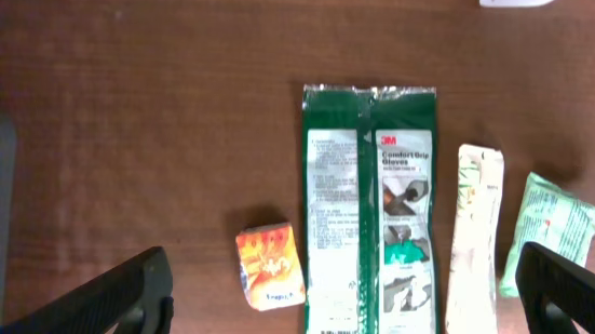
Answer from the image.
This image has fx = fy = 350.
### In this frame rotated by 180 degrees, is the pale green pack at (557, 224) to the left or right of the small orange packet at (272, 279)?
Left

### If the image's left-right axis were reversed, which side of the pale green pack would the small orange packet at (272, 279) be on: left or right?
Right

### If a loop walks image rows from top to bottom, which of the pale green pack or the dark green packet at (368, 127) does it hit last?
The pale green pack

### Compared with the pale green pack, does the small orange packet at (272, 279) have more room between it and the photo's bottom edge?
No

